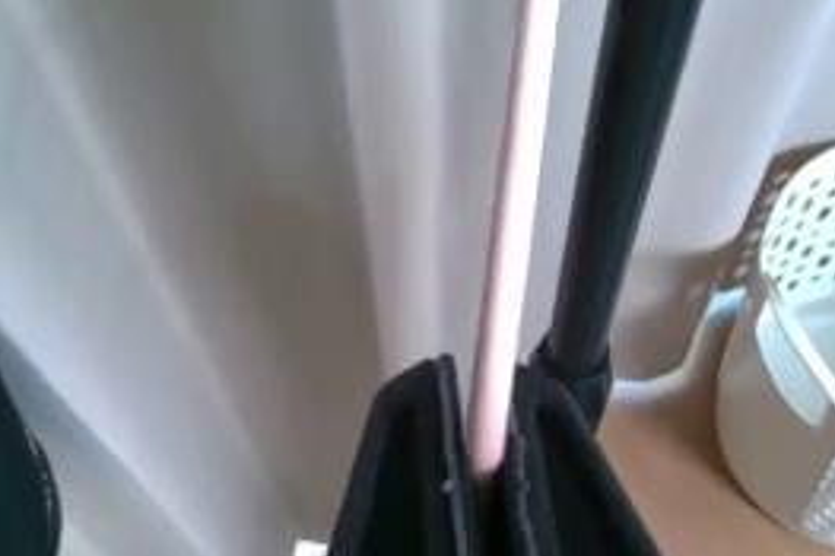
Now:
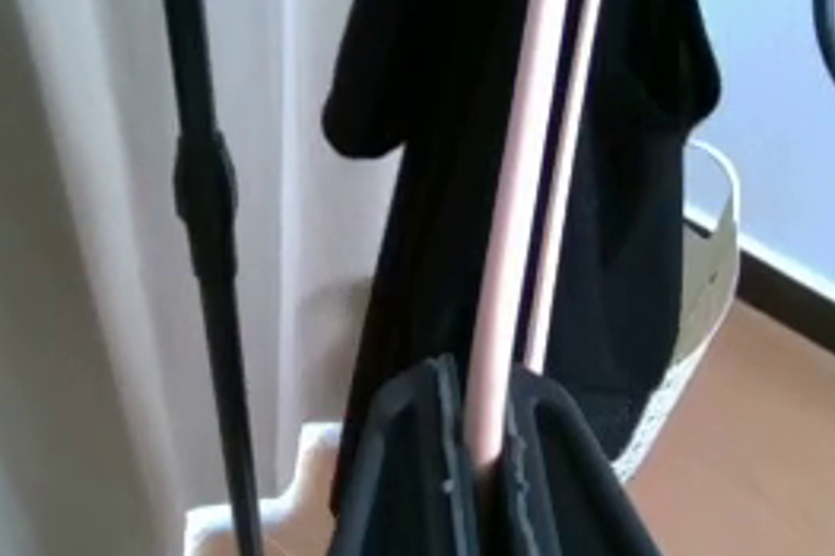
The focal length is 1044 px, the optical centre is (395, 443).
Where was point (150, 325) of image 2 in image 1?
[432, 294]
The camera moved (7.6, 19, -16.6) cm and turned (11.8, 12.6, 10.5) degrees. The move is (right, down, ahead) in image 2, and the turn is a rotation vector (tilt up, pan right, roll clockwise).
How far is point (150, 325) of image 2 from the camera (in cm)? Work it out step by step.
Match in image 1: (432, 294)
Lens distortion: small
With the camera's turn undone = (432, 294) rotated by (-11.8, -12.6, -10.5) degrees = (193, 526)
Parallax in y = 526 - 325 = 201 px
Pixels from centre = 526 - 443 = 83 px
Depth = (focal length · move down - pixels from centre · move ahead) / parallax = (1044 · 19 - 83 · (-16.6)) / 201 = (19836 - (-1377.8)) / 201 = 21213.8 / 201 = 105.5 cm
